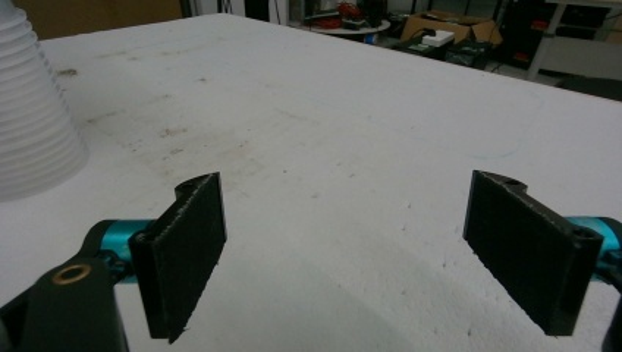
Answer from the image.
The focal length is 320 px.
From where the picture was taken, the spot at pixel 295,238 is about seven inches away.
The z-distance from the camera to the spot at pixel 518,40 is eighty-two inches.
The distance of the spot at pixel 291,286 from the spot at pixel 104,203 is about five inches.
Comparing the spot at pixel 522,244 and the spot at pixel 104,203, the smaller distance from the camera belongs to the spot at pixel 522,244.
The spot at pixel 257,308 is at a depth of five inches.
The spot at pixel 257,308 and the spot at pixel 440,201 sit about five inches from each other.
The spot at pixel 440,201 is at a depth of eight inches.
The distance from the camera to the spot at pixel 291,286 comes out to six inches.
